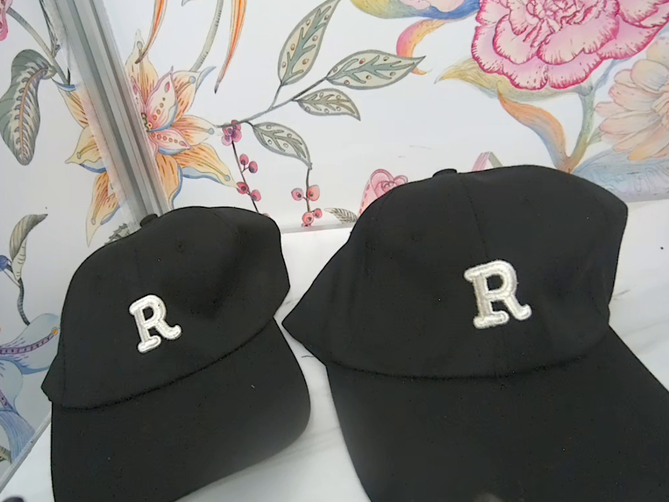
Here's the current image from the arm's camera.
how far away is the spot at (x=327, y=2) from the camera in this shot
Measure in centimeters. 43.0cm
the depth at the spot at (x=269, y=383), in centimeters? 27.3cm
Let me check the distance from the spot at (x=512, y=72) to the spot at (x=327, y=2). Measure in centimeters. 18.0cm
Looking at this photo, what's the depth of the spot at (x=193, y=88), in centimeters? 46.8cm
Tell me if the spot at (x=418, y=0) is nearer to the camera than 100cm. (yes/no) yes
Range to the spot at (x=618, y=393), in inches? 9.5in
